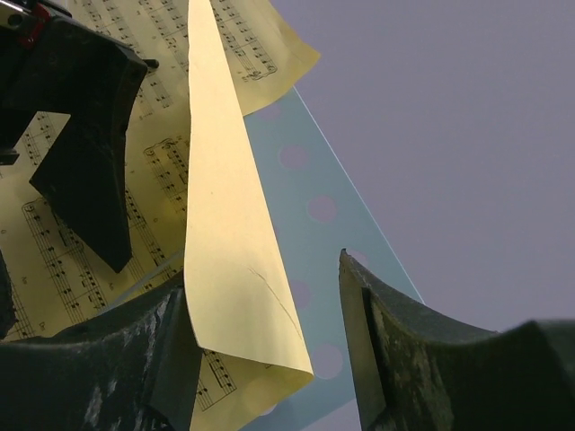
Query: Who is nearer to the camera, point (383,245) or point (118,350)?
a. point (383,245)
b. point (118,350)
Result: b
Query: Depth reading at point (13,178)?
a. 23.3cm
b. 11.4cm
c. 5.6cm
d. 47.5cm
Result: a
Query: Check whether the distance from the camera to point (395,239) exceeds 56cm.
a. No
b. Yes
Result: a
